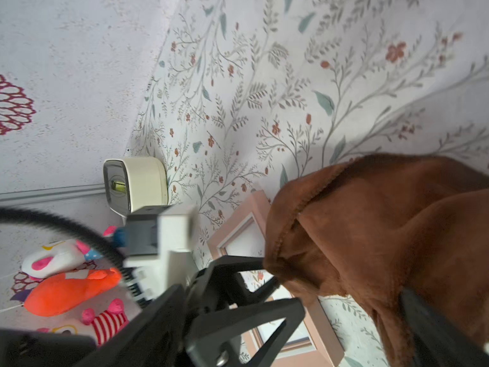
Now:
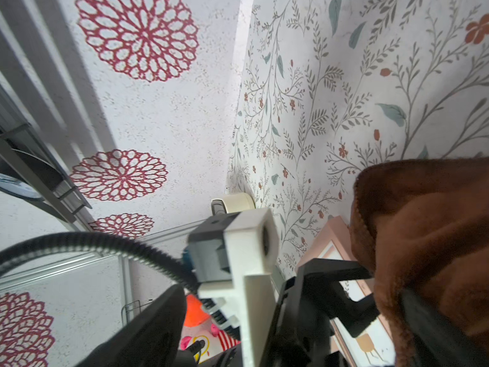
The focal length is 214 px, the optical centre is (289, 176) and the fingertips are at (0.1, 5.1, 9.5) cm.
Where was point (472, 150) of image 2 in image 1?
[376, 144]
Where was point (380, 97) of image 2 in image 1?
[316, 86]
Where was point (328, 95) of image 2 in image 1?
[270, 71]
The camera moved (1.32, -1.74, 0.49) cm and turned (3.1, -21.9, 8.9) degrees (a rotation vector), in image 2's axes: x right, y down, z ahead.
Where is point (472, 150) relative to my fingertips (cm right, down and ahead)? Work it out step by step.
Match in image 1: (376, 144)
Lens distortion: small
Without the rotation = (376, 144) rotated by (-3.1, 21.9, -8.9) degrees = (486, 125)
Disparity in y = 125 − 150 = -25 px
Pixels from centre = 125 − 176 = -51 px
Depth = (focal length × move down − pixels from centre × move ahead) ÷ disparity = (214 × (-1.74) − (-51) × 0.49) ÷ (-25) = (-372.36 − (-24.99)) ÷ (-25) = -347.37 ÷ (-25) = 13.9 cm
Right of the camera = (x − centre x) × depth ÷ focal length = (472 − 289) × 13.9 ÷ 214 = 11.9 cm
Down from the camera = (y − centre y) × depth ÷ focal length = (150 − 176) × 13.9 ÷ 214 = -1.7 cm
From the fingertips = (right, down, depth) − fingertips = (11.9, -1.7, 13.9) − (0.1, 5.1, 9.5) = (11.8, -6.8, 4.4) cm
Between the fingers? no
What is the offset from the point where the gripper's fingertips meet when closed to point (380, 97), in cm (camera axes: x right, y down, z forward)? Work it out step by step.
Match in image 1: (316, 86)
Lens distortion: small
Without the rotation = (316, 86) rotated by (-3.1, 21.9, -8.9) degrees = (390, 80)
Disparity in y = 80 − 97 = -17 px
Pixels from centre = 80 − 176 = -96 px
Depth = (focal length × move down − pixels from centre × move ahead) ÷ disparity = (214 × (-1.74) − (-96) × 0.49) ÷ (-17) = (-372.36 − (-47.04)) ÷ (-17) = -325.32 ÷ (-17) = 19.1 cm
Right of the camera ≈ 8.1 cm
Down from the camera ≈ -6.6 cm
From the fingertips = (right, down, depth) − fingertips = (8.1, -6.6, 19.1) − (0.1, 5.1, 9.5) = (8.0, -11.7, 9.6) cm
Between the fingers? no
